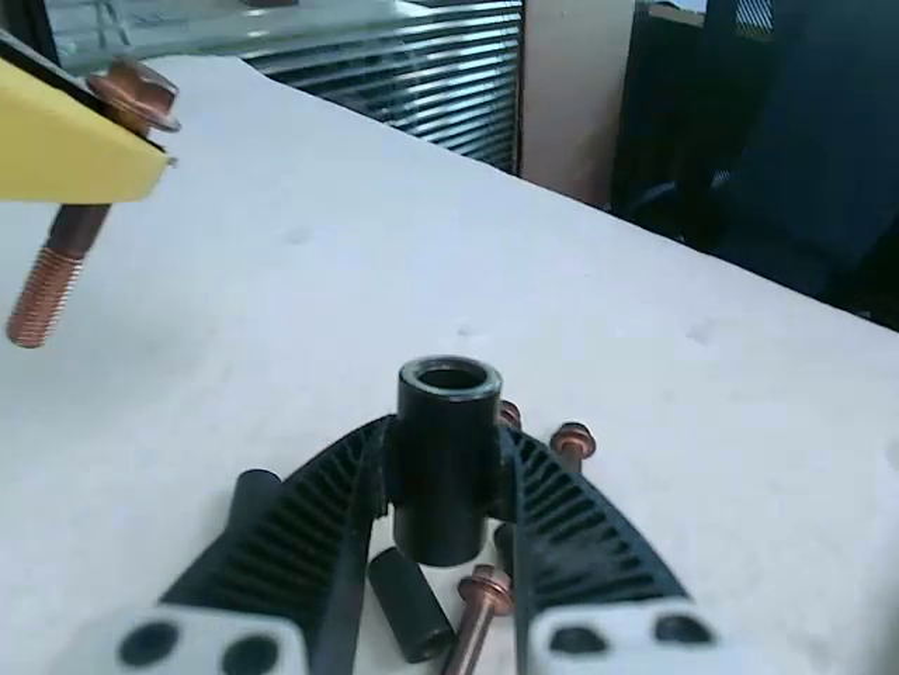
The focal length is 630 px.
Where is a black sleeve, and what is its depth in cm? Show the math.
Pixel: (447, 491)
Edge pixels: (441, 567), (444, 356)
Size in pixels = √((444 − 441)² + (567 − 356)²) = 211 px
True size ≈ 4.2 cm
Depth = focal length × true size / size in pixels = 630 × 4.2 / 211 = 12.5 cm
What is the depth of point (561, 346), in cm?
34.2
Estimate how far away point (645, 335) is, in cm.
36.0
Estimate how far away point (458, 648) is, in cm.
20.3
